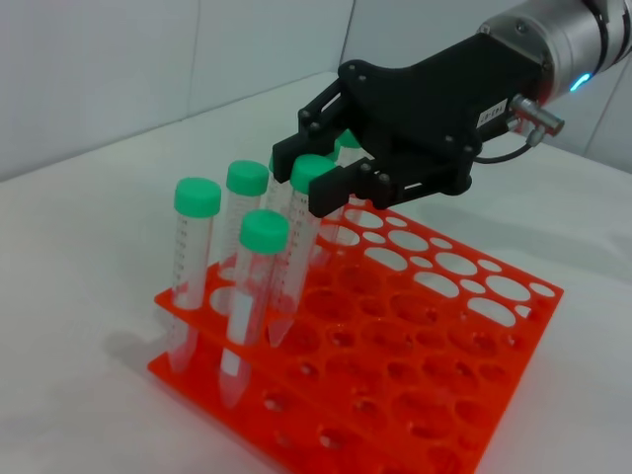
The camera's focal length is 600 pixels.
1. Estimate the camera's range to the cap at (198, 195). (Unit: centimeters) Number only.
26.3
2. How much is the width of the cap at (198, 195), in centimeters? Number only.
2.0
3. What's the depth to the orange-red rack at (391, 377), in centimeters? Number only.
29.0
4. How far does the test tube at (264, 232) lie from the point of view of this shot, in centimeters? Number only.
25.0
